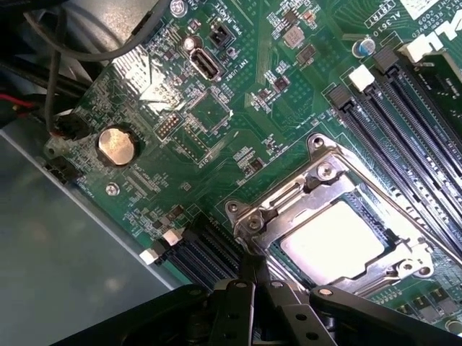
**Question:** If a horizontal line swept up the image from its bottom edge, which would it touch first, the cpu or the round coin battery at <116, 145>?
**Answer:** The cpu.

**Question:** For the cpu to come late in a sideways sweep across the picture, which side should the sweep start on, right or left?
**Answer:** Left.

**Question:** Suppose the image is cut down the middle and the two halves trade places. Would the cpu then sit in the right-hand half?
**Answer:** No.

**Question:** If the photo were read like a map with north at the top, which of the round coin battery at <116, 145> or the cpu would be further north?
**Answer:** The round coin battery.

